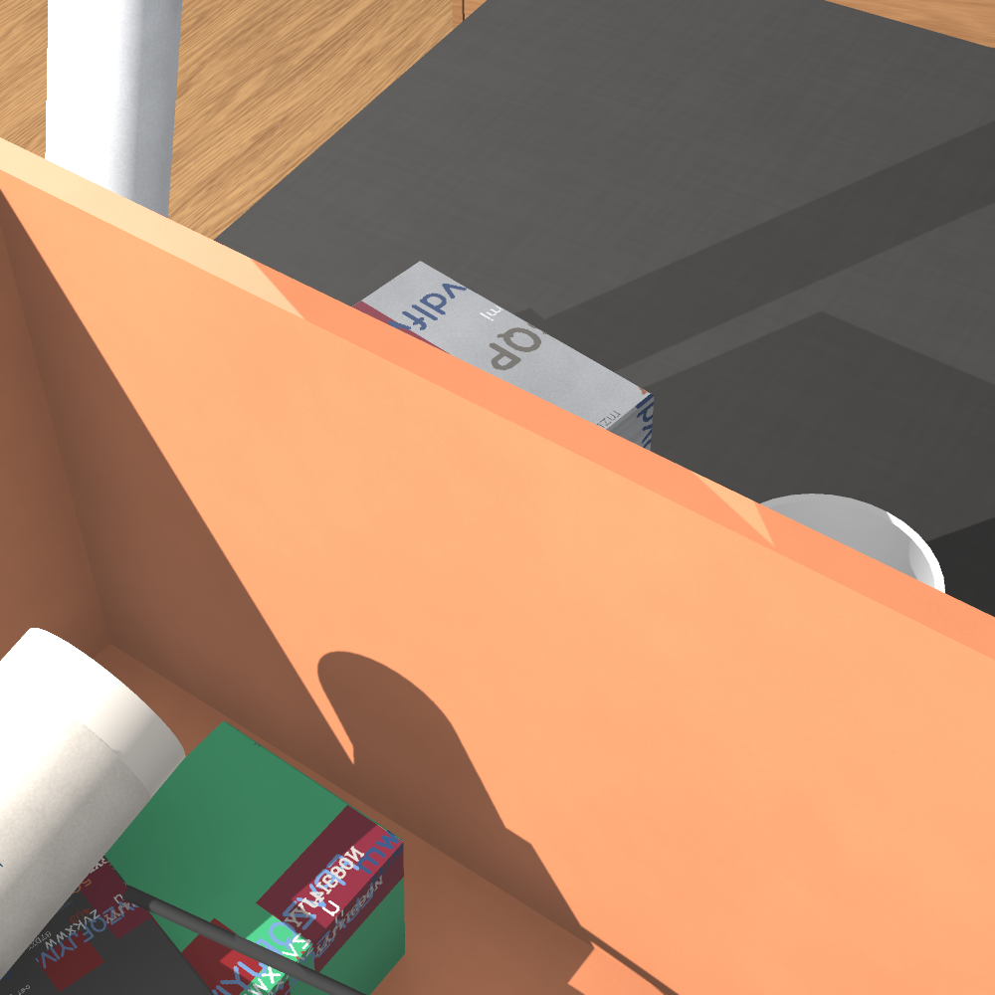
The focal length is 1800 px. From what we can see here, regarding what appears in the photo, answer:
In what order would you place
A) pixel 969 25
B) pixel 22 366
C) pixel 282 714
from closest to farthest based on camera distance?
1. pixel 22 366
2. pixel 282 714
3. pixel 969 25

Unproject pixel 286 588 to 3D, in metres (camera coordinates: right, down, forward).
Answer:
(-0.066, 0.028, 0.560)

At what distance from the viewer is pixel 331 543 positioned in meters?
0.526

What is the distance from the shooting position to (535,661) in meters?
0.497

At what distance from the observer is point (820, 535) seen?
410 millimetres

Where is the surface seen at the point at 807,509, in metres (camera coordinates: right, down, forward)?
(0.099, 0.004, 0.576)

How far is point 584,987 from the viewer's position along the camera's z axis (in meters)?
0.571

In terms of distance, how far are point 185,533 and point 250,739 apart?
2.86 inches

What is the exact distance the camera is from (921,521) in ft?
2.342

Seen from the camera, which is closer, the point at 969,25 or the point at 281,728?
the point at 281,728

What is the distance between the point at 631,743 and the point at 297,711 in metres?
0.157

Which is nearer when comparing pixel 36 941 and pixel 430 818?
pixel 36 941

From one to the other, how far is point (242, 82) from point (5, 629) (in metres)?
1.874

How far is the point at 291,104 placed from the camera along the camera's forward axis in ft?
7.697

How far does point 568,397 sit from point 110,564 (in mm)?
189

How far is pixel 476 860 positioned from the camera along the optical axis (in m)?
0.594

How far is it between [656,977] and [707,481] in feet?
0.695

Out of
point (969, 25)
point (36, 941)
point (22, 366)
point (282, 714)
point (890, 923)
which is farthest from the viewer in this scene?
point (969, 25)

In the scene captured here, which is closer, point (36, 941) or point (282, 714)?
point (36, 941)

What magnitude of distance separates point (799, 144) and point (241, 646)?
0.435 m

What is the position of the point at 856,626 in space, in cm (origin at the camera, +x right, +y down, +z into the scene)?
(8.1, 2.9, 40.5)

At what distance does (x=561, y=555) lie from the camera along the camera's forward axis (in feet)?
1.505

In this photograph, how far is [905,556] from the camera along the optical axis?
56.7cm
